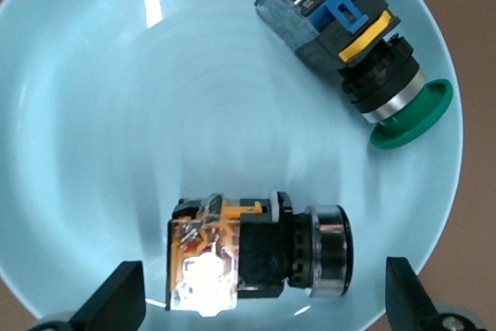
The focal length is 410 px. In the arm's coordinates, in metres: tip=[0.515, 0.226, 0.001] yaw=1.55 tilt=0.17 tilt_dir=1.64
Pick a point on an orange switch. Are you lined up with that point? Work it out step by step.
Orange switch: at (259, 252)
Spot straight below the gripper: (267, 268)
Offset right in the image ~ -0.004 m
Offset up in the image ~ 0.014 m
Image right, in the arm's axes = (cos(yaw), sin(yaw)) = (cos(1.55), sin(1.55)) = (0.021, 1.000)
Image up, in the arm's axes = (-sin(yaw), cos(yaw)) = (-1.000, 0.021)
Move = offset right * image right + offset up * image up = -0.004 * (0.021, 1.000) + 0.014 * (-1.000, 0.021) = (-0.014, -0.004) m
Goal = tip + move = (0.515, 0.226) + (-0.014, -0.004) = (0.501, 0.222) m
Length of the move = sqrt((-0.014)**2 + (-0.004)**2) = 0.015 m
Lined up (within 0.02 m)? 0.015 < 0.02, so yes
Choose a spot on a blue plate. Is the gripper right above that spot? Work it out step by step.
Blue plate: at (79, 130)
Spot straight below the gripper: (267, 268)
Offset right in the image ~ -0.070 m
Offset up in the image ~ 0.058 m
Image right, in the arm's axes = (cos(yaw), sin(yaw)) = (cos(1.55), sin(1.55)) = (0.021, 1.000)
Image up, in the arm's axes = (-sin(yaw), cos(yaw)) = (-1.000, 0.021)
Move = offset right * image right + offset up * image up = -0.070 * (0.021, 1.000) + 0.058 * (-1.000, 0.021) = (-0.059, -0.069) m
Goal = tip + move = (0.515, 0.226) + (-0.059, -0.069) = (0.456, 0.157) m
Length of the move = sqrt((-0.059)**2 + (-0.069)**2) = 0.091 m
Lined up (within 0.02 m)? 0.091 >= 0.02, so no
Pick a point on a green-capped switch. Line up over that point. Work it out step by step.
Green-capped switch: at (359, 46)
Spot straight below the gripper: (267, 268)
Offset right in the image ~ 0.032 m
Offset up in the image ~ 0.087 m
Image right, in the arm's axes = (cos(yaw), sin(yaw)) = (cos(1.55), sin(1.55)) = (0.021, 1.000)
Image up, in the arm's axes = (-sin(yaw), cos(yaw)) = (-1.000, 0.021)
Move = offset right * image right + offset up * image up = 0.032 * (0.021, 1.000) + 0.087 * (-1.000, 0.021) = (-0.086, 0.034) m
Goal = tip + move = (0.515, 0.226) + (-0.086, 0.034) = (0.429, 0.260) m
Length of the move = sqrt((-0.086)**2 + 0.034**2) = 0.092 m
Lined up before the move (within 0.02 m)? 0.092 >= 0.02, so no
